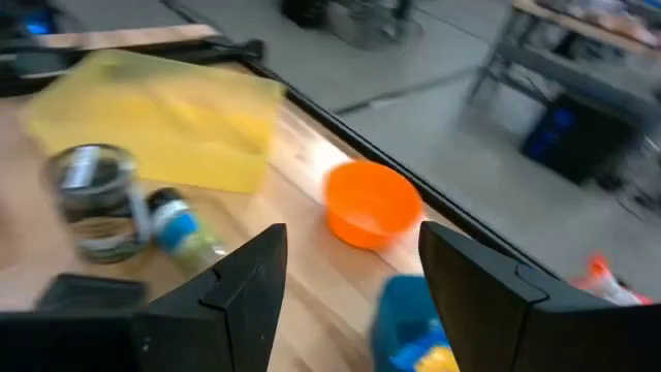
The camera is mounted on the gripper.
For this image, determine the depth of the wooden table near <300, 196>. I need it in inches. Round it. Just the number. 17
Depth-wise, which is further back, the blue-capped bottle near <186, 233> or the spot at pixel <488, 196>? spot at pixel <488, 196>
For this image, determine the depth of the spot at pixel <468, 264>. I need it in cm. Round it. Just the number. 8
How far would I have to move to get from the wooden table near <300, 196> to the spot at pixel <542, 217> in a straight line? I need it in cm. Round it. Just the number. 206
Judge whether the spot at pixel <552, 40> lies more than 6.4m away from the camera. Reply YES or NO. NO
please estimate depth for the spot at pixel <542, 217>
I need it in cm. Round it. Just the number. 200
